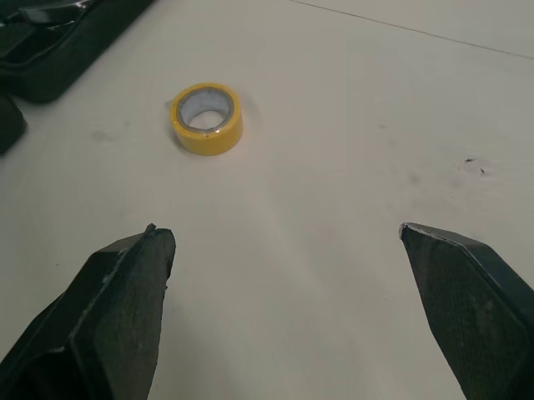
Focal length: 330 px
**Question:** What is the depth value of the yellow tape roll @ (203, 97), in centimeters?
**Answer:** 21.9 centimeters.

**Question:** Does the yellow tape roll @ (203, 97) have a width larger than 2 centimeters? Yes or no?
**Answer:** Yes.

